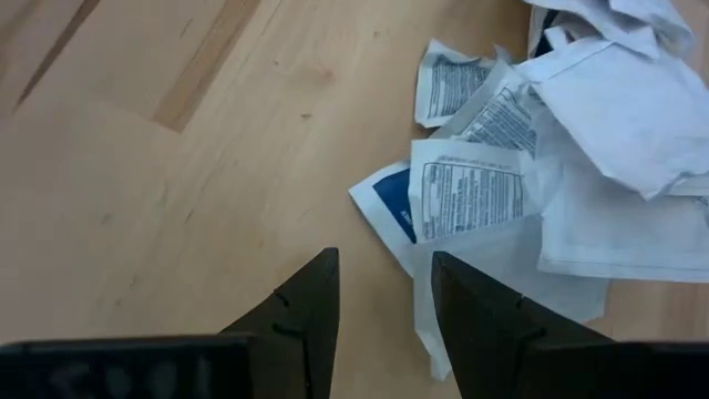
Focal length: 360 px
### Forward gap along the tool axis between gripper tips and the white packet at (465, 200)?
2.2 centimetres

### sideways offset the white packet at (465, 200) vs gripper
2.8 centimetres to the right

